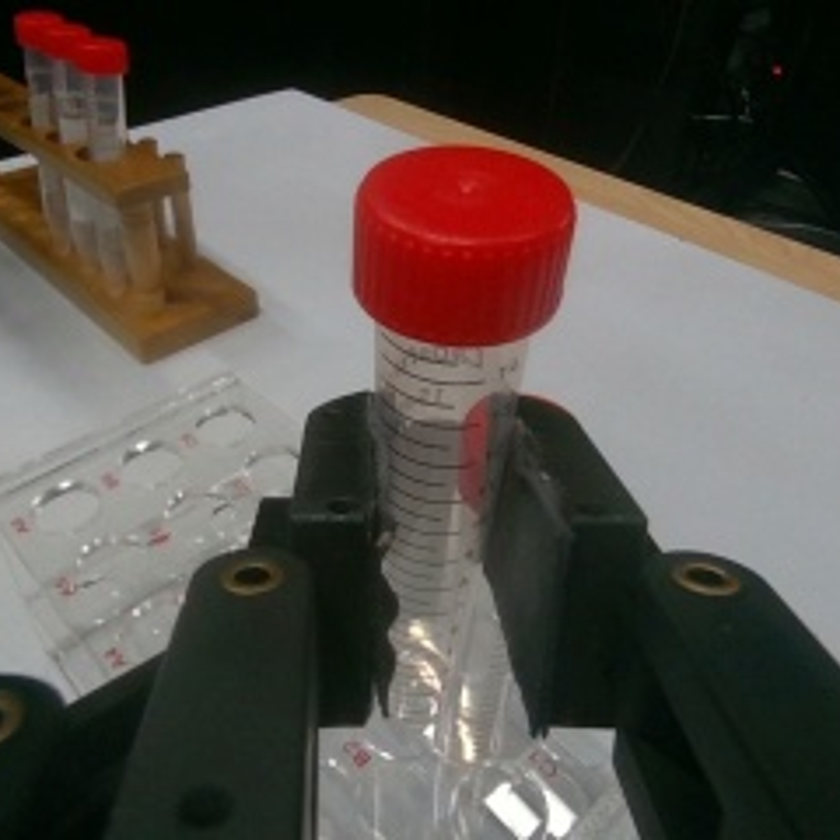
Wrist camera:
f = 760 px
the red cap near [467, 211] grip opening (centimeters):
1.7
